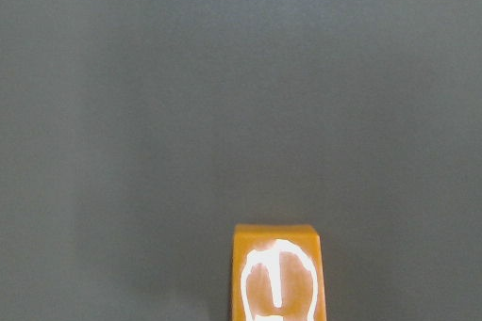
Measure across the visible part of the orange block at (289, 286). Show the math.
Actual size ≈ 3.1 cm
Edges: (232, 286), (323, 286)
Size in the image = 323 - 232 = 91 px
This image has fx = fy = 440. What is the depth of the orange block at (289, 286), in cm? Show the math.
Distance from the camera = focal length · actual size / size in the image = 440 · 3.1 / 91 = 15.0 cm
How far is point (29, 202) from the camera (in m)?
0.189
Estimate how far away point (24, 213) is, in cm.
18.9
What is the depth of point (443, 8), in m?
0.190
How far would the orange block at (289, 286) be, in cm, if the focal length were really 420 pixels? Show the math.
Distance from the camera = focal length · actual size / size in the image = 420 · 3.1 / 91 = 14.3 cm
